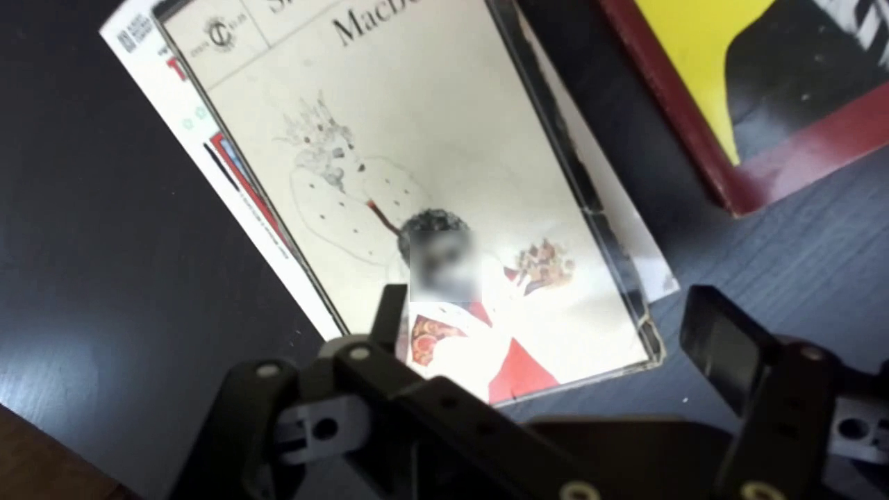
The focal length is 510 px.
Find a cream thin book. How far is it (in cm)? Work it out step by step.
Location: (444, 117)
Edges: (292, 239), (556, 119)
Size in the image = √((556 - 292)² + (239 - 119)²) = 290 px
Real size ≈ 11.0 cm
Distance from the camera = focal length × real size / size in the image = 510 × 11.0 / 290 = 19.3 cm
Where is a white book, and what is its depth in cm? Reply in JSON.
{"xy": [186, 128], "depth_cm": 20.7}
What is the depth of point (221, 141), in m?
0.204
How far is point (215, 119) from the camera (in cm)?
19.5
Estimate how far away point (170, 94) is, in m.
0.204
